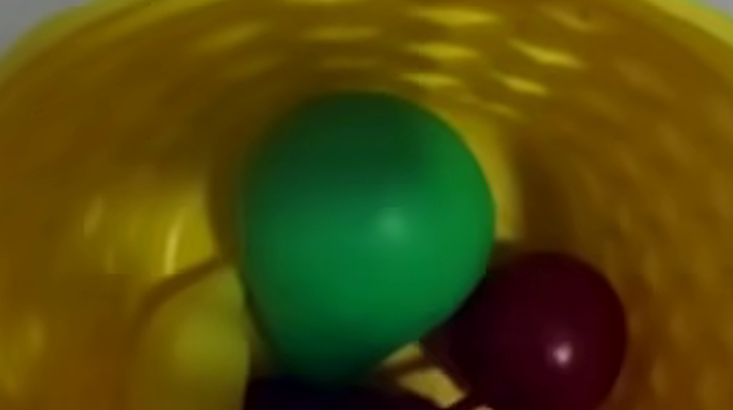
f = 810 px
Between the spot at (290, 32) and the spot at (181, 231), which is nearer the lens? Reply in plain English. In this photo, of the spot at (181, 231) and the spot at (290, 32), the one closer to the camera is the spot at (290, 32).
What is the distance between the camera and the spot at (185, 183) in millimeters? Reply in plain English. Measured from the camera, the spot at (185, 183) is 223 millimetres away.
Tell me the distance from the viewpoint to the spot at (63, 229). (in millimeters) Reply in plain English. The spot at (63, 229) is at a depth of 195 millimetres.
